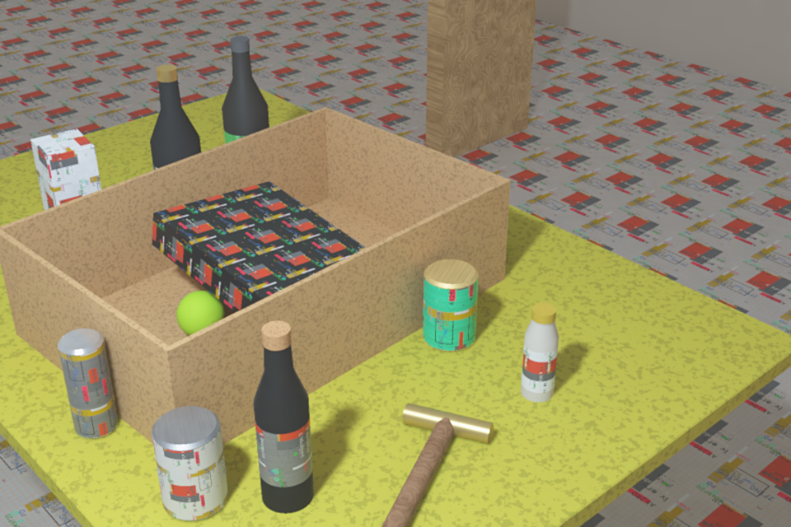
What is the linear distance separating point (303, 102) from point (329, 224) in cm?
258.6

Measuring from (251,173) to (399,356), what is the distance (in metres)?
0.441

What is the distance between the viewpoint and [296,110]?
2.188m

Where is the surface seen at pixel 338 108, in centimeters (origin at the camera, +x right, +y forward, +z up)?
(-21.9, 398.2, 59.3)

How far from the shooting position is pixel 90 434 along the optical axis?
127.5cm

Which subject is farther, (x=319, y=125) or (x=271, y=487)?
(x=319, y=125)

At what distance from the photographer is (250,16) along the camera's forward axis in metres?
4.971

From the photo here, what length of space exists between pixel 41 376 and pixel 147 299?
21.4 cm

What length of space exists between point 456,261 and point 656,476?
3.347 ft

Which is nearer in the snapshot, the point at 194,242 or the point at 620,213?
the point at 194,242

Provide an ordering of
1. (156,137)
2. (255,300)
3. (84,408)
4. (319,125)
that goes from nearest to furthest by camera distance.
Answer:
(84,408) → (255,300) → (156,137) → (319,125)

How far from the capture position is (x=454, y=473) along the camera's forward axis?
123.1cm

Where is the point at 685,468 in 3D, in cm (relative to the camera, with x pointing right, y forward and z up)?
(62.2, 223.9, -44.2)

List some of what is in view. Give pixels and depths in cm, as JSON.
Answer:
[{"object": "hammer", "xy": [432, 454], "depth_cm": 122.3}]

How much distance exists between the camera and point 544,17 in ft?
16.041

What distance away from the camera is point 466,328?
1.426m

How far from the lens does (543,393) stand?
1340 mm

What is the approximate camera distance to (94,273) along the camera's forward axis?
5.017 feet
